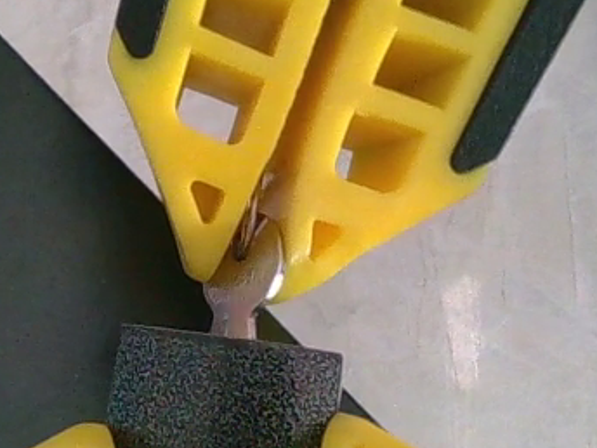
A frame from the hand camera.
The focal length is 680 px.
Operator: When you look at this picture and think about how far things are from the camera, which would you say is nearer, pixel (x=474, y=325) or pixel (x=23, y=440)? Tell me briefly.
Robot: Pixel (x=23, y=440) is closer to the camera.
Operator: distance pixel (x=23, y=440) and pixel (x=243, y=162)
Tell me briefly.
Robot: Roughly 5.3 cm in a straight line.
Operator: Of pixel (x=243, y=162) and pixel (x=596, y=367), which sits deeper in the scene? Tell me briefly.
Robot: Pixel (x=596, y=367), it's more distant.
